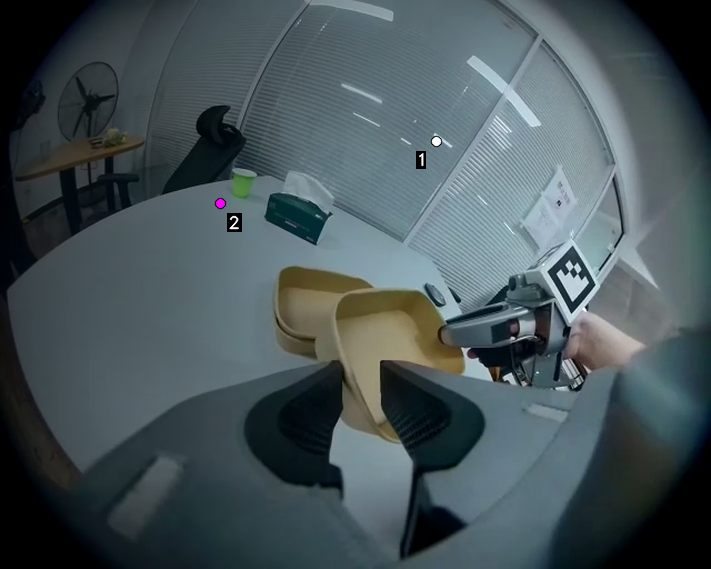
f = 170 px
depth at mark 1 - 59 cm.
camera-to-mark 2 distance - 35 cm.
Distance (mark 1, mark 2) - 87 cm.
